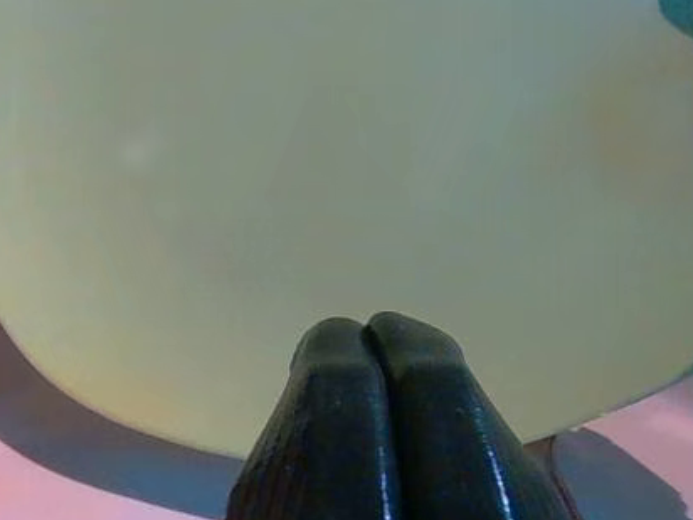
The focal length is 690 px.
**Please report the distance between the lens and the surface at (63, 453). Give it in cm.**
approximately 22.8 cm

**what is distance between the surface at (185, 507) and the surface at (84, 448)
Give it in cm.**
approximately 4.7 cm

**What distance is the surface at (185, 507) from the camera at in cm?**
approximately 21.2 cm

